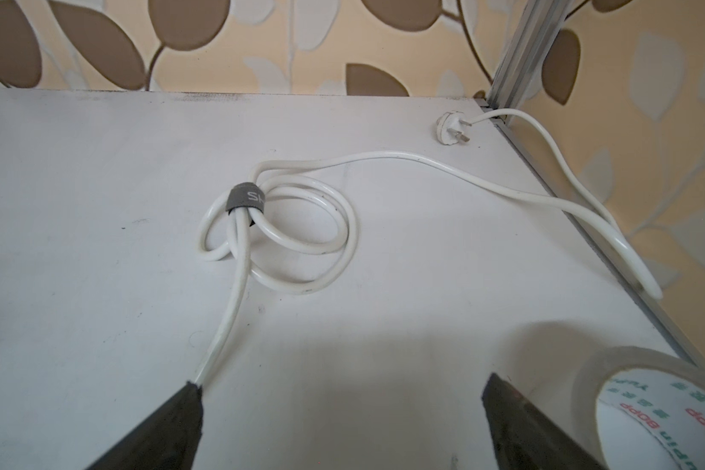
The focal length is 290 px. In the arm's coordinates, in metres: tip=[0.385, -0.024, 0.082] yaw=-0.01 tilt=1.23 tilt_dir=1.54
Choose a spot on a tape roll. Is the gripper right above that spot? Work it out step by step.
Tape roll: pixel (660, 421)
Where the gripper would land: (334, 446)
Gap right in the picture: about 0.166 m
Gap up in the picture: about 0.010 m
Picture right, in the arm's axes = (cos(yaw), sin(yaw)) = (cos(-0.01), sin(-0.01)) = (1.000, -0.010)
Picture up, in the arm's axes = (-sin(yaw), cos(yaw)) = (0.010, 1.000)
Move = gap right * picture right + gap up * picture up = 0.166 * (1.000, -0.010) + 0.010 * (0.010, 1.000) = (0.166, 0.008) m
New position = tip + move = (0.385, -0.024) + (0.166, 0.008) = (0.551, -0.016) m
Length of the move = sqrt(0.166^2 + 0.008^2) = 0.166 m
Lined up (within 0.02 m)? 0.166 >= 0.02, so no
